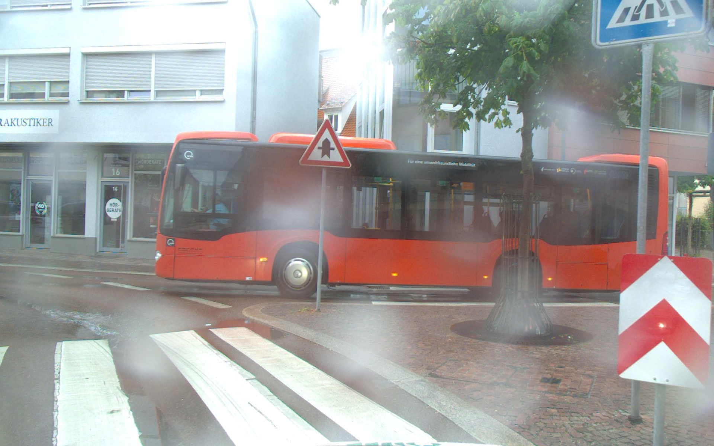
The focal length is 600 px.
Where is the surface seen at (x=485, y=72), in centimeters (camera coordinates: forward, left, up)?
(800, -164, 187)

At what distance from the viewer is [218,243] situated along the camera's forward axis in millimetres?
11193

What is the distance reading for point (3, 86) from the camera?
56.3 feet

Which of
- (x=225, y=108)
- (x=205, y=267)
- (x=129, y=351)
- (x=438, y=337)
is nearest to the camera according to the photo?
(x=129, y=351)

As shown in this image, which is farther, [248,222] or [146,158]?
[146,158]

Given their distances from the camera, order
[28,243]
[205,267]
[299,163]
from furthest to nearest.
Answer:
[28,243] > [205,267] > [299,163]

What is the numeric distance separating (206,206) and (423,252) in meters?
4.24

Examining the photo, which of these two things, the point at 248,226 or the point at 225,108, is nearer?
the point at 248,226

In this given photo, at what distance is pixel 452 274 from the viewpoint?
11919 mm

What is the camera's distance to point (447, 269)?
11.9 meters

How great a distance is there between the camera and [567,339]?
382cm

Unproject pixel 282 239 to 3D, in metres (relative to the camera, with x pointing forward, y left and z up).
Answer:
(11.33, 1.52, -0.37)

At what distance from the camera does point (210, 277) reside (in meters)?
11.1

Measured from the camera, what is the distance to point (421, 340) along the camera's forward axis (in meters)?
7.41

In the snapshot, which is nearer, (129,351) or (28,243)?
(129,351)

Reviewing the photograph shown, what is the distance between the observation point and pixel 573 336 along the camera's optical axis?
3768 millimetres

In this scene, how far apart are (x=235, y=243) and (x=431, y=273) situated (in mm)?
3827

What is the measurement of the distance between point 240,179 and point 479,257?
16.1 feet

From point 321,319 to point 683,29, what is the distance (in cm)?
618

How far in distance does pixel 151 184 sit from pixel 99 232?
7.27 feet

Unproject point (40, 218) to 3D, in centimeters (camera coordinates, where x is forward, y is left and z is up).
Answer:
(2064, 1108, 2)

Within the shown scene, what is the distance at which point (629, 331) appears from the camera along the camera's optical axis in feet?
12.3

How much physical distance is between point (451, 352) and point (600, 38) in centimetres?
361
